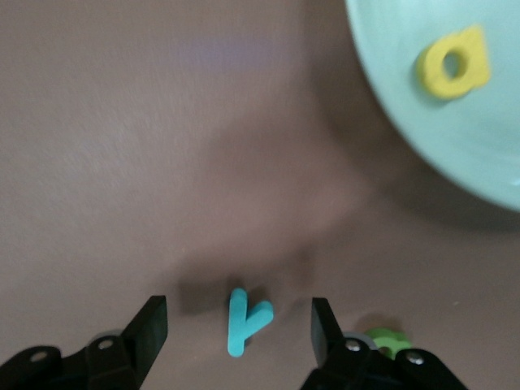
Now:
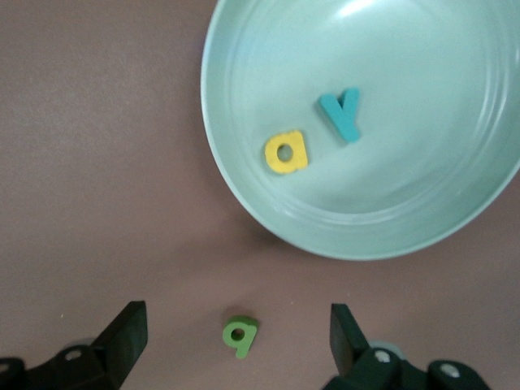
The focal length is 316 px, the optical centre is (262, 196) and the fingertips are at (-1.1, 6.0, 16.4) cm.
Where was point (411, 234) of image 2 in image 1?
out of view
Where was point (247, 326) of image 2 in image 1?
[396, 342]
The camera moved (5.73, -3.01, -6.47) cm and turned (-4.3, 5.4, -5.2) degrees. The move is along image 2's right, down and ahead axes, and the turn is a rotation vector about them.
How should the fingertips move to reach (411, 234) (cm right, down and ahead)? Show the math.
Match in image 1: out of view, so can't triangulate
Estimated depth ≈ 20.6 cm
Right of the camera = (x - centre x) · depth / focal length = (411 - 262) · 20.6 / 316 = 9.7 cm
Down from the camera = (y - centre y) · depth / focal length = (234 - 196) · 20.6 / 316 = 2.5 cm
Offset = (right, down, depth) - fingertips = (9.7, 2.5, 20.6) - (-1.1, 6.0, 16.4) = (10.8, -3.5, 4.2) cm
If I closed now, would that point be between the fingertips? no
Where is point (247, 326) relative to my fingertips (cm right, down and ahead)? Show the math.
Match in image 1: (396, 342)
Lens distortion: small
Corrected for the turn = (396, 342) rotated by (4.3, -5.4, 5.2) degrees = (347, 319)
Disparity in x = 347 - 247 = 100 px
Pixels from centre = 347 - 262 = 85 px
Depth = (focal length · move right - pixels from centre · move ahead) / disparity = (316 · 5.73 - 85 · (-6.47)) / 100 = (1810.68 - (-549.95)) / 100 = 2360.63 / 100 = 23.6 cm
Right of the camera = (x - centre x) · depth / focal length = (247 - 262) · 23.6 / 316 = -1.1 cm
Down from the camera = (y - centre y) · depth / focal length = (326 - 196) · 23.6 / 316 = 9.7 cm
Offset = (right, down, depth) - fingertips = (-1.1, 9.7, 23.6) - (-1.1, 6.0, 16.4) = (0.0, 3.7, 7.2) cm
If I closed now, would that point be between the fingertips? no
